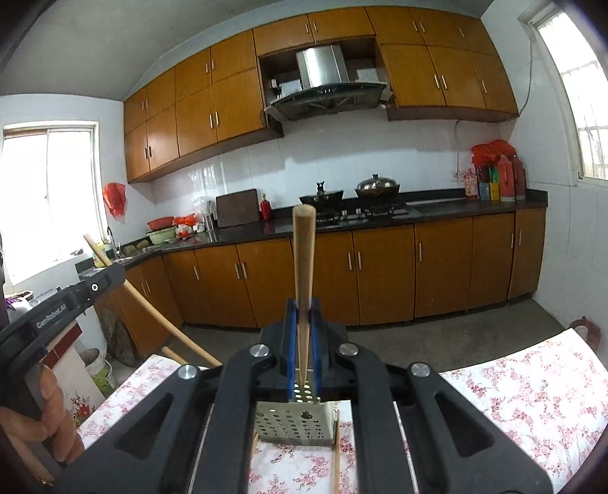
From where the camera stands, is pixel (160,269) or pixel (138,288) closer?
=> From the camera's viewpoint, the closer of pixel (160,269) and pixel (138,288) is pixel (138,288).
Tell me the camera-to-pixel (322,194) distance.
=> The distance between the lens and pixel (322,194) is 1.4 metres.
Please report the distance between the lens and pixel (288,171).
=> Along the camera's viewing axis, pixel (288,171) is 1.9 metres out.
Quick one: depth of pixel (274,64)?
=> The camera is separated from pixel (274,64) by 1.5 metres.
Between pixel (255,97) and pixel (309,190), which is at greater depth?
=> When pixel (255,97) and pixel (309,190) are compared by camera distance, the farther is pixel (309,190).
